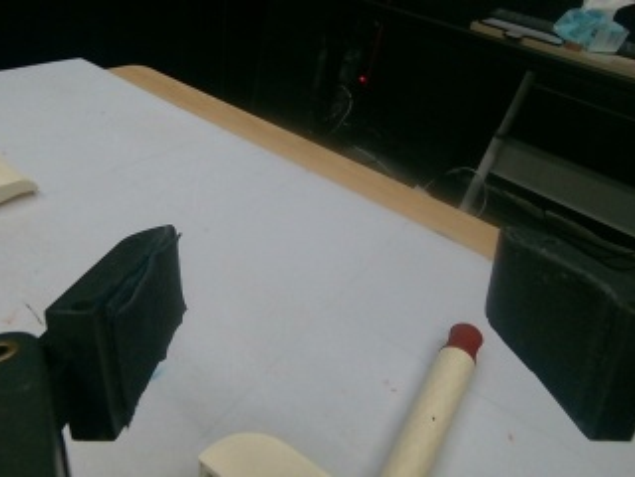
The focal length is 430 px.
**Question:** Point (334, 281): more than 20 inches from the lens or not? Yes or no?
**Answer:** no

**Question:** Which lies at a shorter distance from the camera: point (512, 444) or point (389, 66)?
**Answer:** point (512, 444)

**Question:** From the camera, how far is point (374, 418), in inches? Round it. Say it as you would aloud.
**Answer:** ten inches

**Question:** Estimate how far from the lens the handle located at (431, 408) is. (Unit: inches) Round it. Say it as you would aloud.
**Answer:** nine inches

